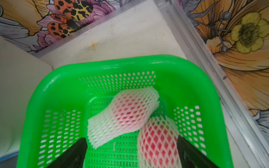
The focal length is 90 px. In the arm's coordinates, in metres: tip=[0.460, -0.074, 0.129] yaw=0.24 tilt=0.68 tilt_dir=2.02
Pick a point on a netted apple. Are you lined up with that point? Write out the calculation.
Netted apple: at (127, 112)
Spot straight below the gripper: (138, 129)
Offset right in the picture ~ -0.014 m
Offset up in the picture ~ 0.025 m
Picture right, in the arm's axes = (cos(yaw), sin(yaw)) = (cos(0.24), sin(0.24)) = (0.971, 0.238)
Picture up, in the arm's axes = (-sin(yaw), cos(yaw)) = (-0.238, 0.971)
Move = offset right * picture right + offset up * picture up = -0.014 * (0.971, 0.238) + 0.025 * (-0.238, 0.971) = (-0.020, 0.021) m
Target = tip + move = (0.460, -0.074) + (-0.020, 0.021) = (0.440, -0.053) m
Length of the move = sqrt((-0.020)**2 + 0.021**2) = 0.029 m
Lined up (within 0.02 m)? 0.029 >= 0.02, so no
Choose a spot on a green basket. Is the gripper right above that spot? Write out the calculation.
Green basket: at (182, 68)
Spot straight below the gripper: (138, 129)
Offset right in the picture ~ 0.063 m
Offset up in the picture ~ 0.079 m
Picture right, in the arm's axes = (cos(yaw), sin(yaw)) = (cos(0.24), sin(0.24)) = (0.971, 0.238)
Picture up, in the arm's axes = (-sin(yaw), cos(yaw)) = (-0.238, 0.971)
Move = offset right * picture right + offset up * picture up = 0.063 * (0.971, 0.238) + 0.079 * (-0.238, 0.971) = (0.042, 0.092) m
Target = tip + move = (0.460, -0.074) + (0.042, 0.092) = (0.502, 0.018) m
Length of the move = sqrt(0.042**2 + 0.092**2) = 0.101 m
Lined up (within 0.02 m)? 0.101 >= 0.02, so no
